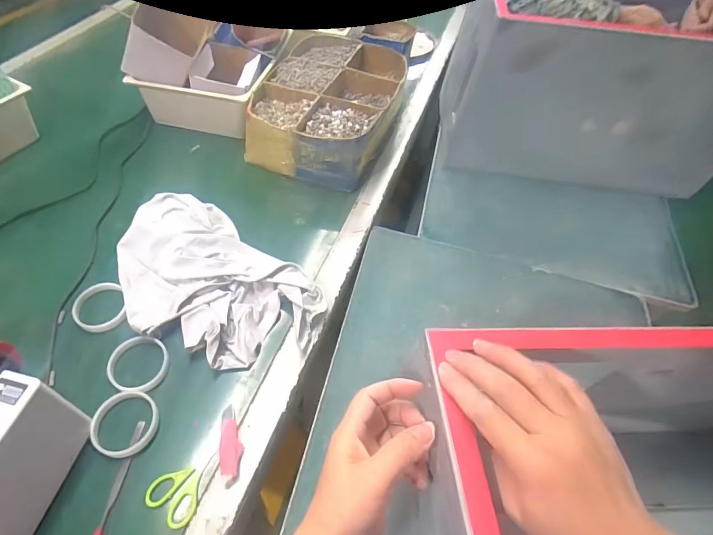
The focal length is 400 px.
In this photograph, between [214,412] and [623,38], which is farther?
[623,38]

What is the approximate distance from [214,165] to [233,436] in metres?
0.580

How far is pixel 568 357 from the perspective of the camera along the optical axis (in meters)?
0.376

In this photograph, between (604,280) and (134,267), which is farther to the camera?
(604,280)

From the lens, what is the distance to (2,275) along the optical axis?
2.036 ft

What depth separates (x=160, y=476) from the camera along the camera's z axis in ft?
1.566

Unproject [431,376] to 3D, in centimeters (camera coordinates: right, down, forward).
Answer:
(5.1, 7.7, 29.0)

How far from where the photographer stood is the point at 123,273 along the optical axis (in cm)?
62.2

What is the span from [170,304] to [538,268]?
0.654 metres

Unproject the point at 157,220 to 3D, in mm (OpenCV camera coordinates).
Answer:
(-349, -83, 665)

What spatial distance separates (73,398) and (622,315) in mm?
885

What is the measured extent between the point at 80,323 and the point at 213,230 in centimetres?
26.0

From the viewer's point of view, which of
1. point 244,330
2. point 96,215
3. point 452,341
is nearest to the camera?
point 452,341

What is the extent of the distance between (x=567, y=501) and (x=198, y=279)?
548 millimetres

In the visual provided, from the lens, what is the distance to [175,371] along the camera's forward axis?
559mm

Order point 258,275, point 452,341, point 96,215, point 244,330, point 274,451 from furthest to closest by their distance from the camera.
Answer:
1. point 96,215
2. point 258,275
3. point 244,330
4. point 274,451
5. point 452,341

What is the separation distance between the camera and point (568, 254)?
2.604 ft

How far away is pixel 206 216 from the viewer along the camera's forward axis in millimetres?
707

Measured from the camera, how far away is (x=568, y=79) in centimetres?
75.5

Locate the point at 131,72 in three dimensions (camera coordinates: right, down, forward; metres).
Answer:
(-0.481, -0.417, 0.805)

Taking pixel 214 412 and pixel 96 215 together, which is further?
pixel 96 215

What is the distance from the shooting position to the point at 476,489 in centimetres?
24.5

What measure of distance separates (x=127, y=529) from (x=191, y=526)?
7.4 centimetres
